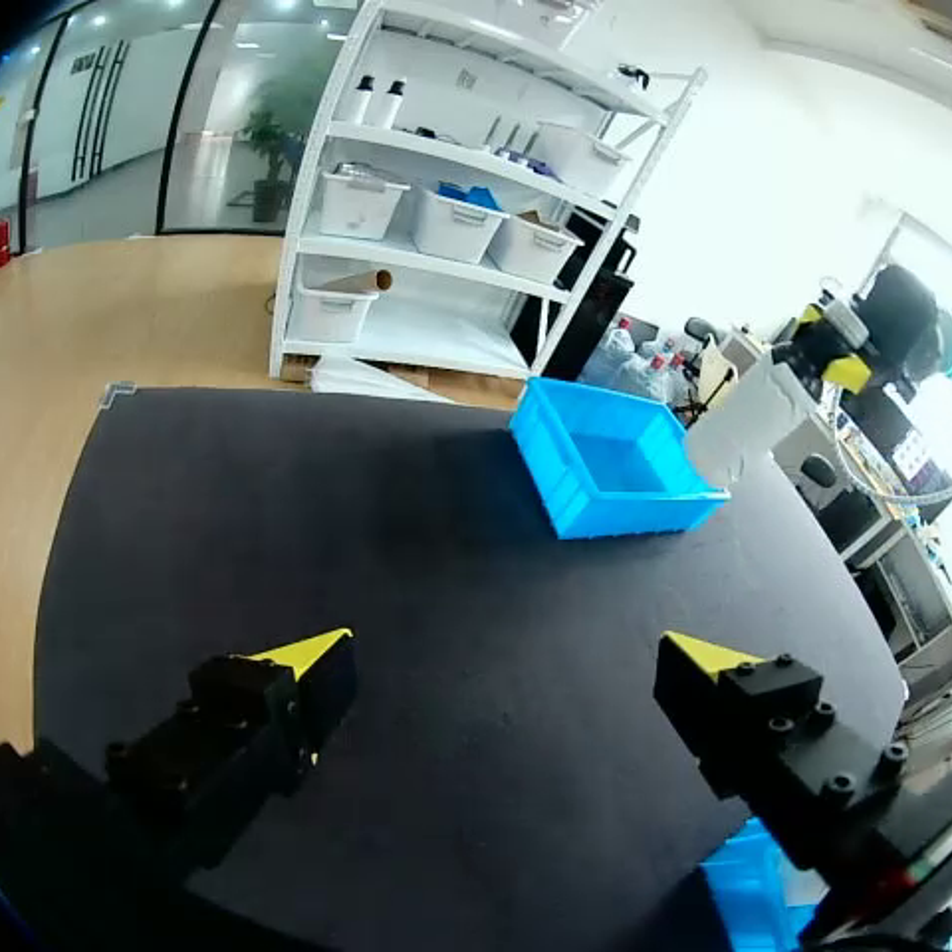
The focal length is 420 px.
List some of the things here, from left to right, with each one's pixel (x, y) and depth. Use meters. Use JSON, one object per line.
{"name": "white plastic bin", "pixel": [326, 316], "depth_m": 1.324}
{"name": "white plastic bin", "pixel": [354, 205], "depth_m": 1.070}
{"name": "cardboard tube", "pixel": [377, 280], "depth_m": 1.297}
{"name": "white storage shelf", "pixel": [393, 332], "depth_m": 1.599}
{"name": "white storage shelf", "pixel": [397, 250], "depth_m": 1.202}
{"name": "white plastic bin", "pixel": [463, 231], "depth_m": 1.216}
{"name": "white storage shelf", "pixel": [482, 161], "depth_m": 1.058}
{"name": "white plastic bin", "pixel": [522, 246], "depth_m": 1.336}
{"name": "white plastic bin", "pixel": [586, 163], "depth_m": 1.149}
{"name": "blue plastic bin", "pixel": [599, 461], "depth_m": 0.513}
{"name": "clear plastic bottle", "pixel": [617, 344], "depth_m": 1.951}
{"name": "clear plastic bottle", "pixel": [637, 375], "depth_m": 1.827}
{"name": "clear plastic bottle", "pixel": [661, 346], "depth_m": 2.130}
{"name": "clear plastic bottle", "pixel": [677, 395], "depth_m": 1.916}

